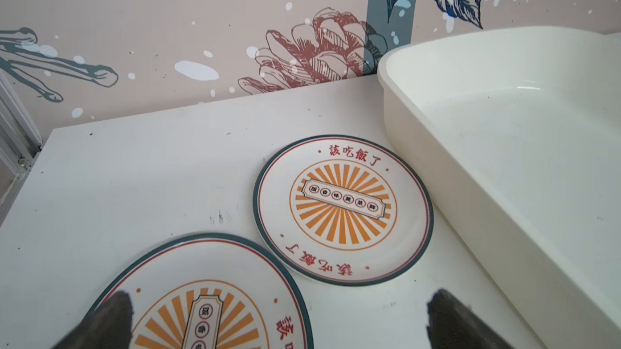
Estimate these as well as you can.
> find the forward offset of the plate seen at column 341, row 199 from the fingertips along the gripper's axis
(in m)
Roughly 0.199 m.
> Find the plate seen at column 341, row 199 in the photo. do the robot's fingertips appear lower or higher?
In the photo, the robot's fingertips appear lower than the plate seen at column 341, row 199.
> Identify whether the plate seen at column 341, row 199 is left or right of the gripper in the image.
Right, as far as I can tell.
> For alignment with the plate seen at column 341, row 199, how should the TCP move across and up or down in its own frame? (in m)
The gripper should go 0.072 m to the right and 0.119 m down.
